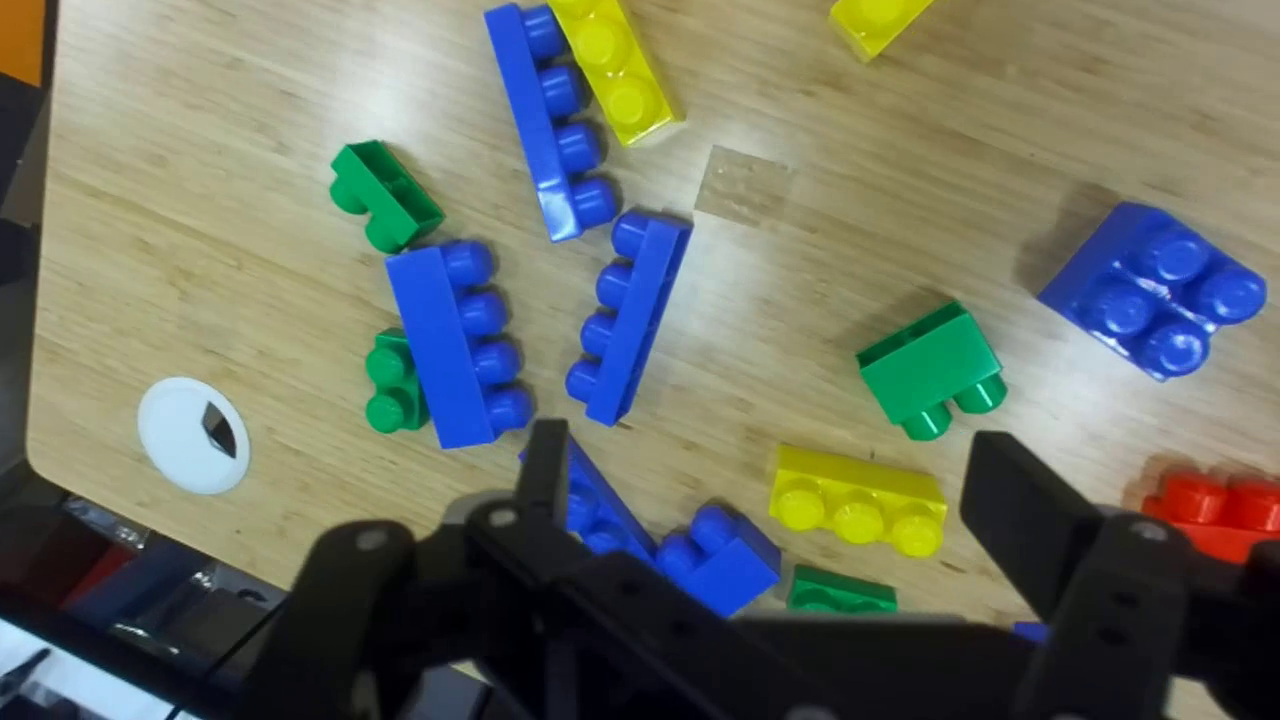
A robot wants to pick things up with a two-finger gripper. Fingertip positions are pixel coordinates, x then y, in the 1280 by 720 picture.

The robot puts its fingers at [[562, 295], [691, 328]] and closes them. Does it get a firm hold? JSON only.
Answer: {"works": true}

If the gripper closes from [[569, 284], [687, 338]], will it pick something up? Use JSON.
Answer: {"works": true}

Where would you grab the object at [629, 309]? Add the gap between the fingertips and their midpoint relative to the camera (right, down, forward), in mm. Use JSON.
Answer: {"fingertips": [[581, 294], [675, 329]], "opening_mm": 62, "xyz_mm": [-7, -32, 452]}

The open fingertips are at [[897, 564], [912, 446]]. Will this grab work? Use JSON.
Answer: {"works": true}

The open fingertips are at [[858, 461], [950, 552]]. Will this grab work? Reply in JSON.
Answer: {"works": false, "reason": "slips"}

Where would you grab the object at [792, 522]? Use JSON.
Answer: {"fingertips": [[853, 549], [863, 438]]}

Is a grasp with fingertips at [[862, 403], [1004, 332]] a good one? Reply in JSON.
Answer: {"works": true}

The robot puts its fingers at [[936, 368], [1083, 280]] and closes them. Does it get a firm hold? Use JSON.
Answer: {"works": false, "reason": "finger_hits_object"}

